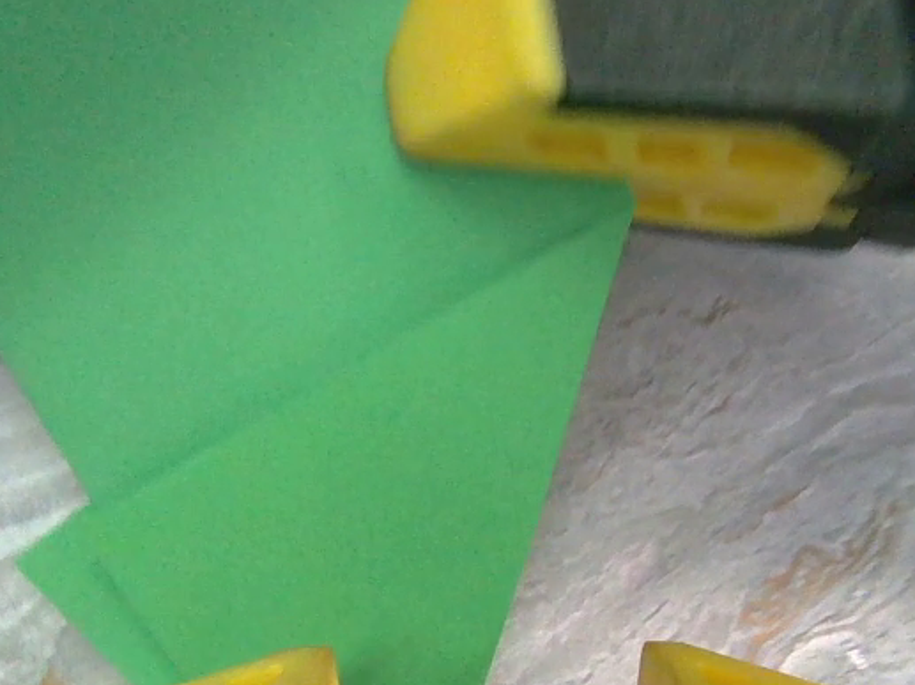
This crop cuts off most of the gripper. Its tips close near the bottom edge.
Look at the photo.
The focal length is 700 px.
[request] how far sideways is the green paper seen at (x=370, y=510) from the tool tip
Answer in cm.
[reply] 1.8 centimeters left
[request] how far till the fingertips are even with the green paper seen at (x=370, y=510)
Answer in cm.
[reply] 2.4 centimeters
